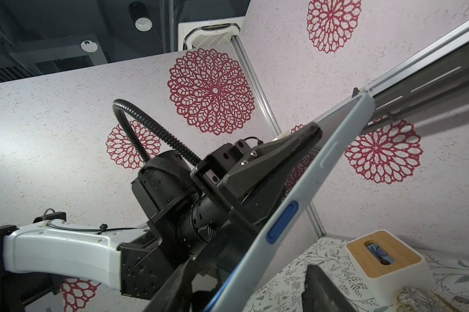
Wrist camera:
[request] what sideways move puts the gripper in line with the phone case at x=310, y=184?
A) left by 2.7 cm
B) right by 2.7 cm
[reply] B
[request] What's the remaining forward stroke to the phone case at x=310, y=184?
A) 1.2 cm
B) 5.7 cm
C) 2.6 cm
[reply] A
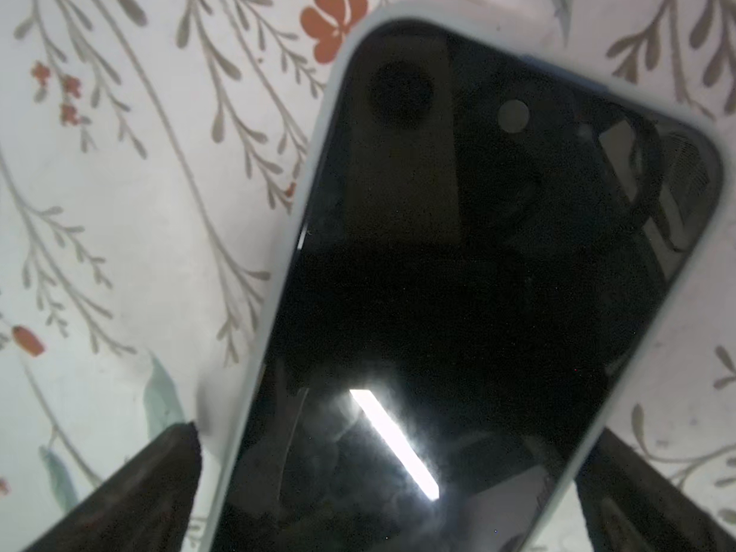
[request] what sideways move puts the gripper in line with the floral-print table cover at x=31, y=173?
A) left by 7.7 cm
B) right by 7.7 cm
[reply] A
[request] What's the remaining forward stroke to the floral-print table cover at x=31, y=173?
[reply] 1.8 cm
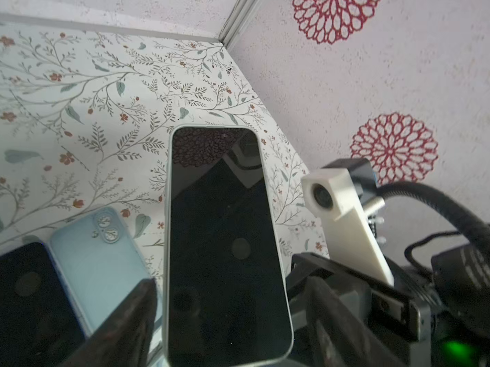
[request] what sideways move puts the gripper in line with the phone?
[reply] left by 0.7 cm
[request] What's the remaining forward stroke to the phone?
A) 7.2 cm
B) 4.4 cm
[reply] B
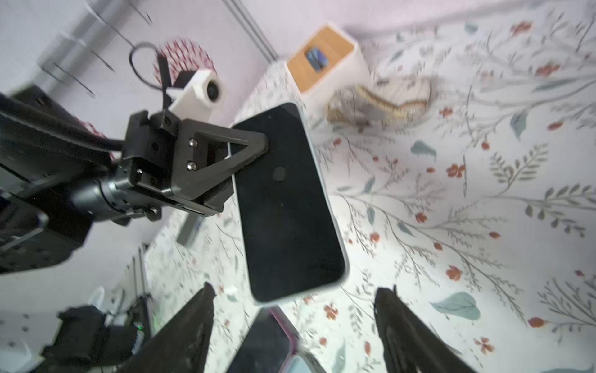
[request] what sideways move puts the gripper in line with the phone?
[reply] left by 0.9 cm
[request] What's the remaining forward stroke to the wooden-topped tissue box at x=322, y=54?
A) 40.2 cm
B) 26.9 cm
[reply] A
